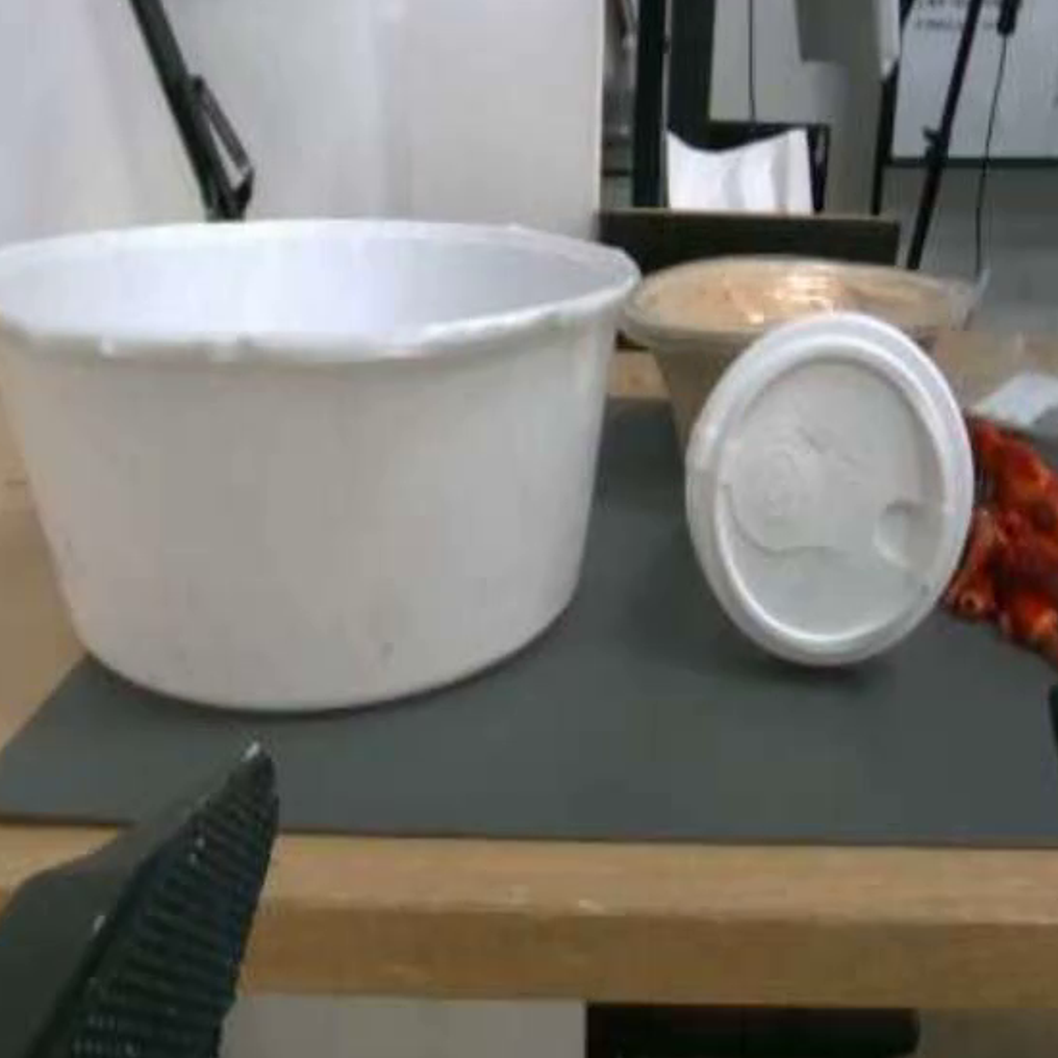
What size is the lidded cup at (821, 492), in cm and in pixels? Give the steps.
Physical size ~ 9.2 cm
Edge pixels: (687, 526), (969, 456)
Apparent size = sqrt((969 - 687)**2 + (526 - 456)**2) = 291 px
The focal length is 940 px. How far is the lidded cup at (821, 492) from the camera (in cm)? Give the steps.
Depth = focal length * physical size / apparent size = 940 * 9.2 / 291 = 29.7 cm
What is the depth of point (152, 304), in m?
0.425
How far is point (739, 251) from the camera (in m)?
0.710
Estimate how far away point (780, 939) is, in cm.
23.9
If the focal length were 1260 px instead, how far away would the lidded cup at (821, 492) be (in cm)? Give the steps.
Depth = focal length * physical size / apparent size = 1260 * 9.2 / 291 = 39.8 cm
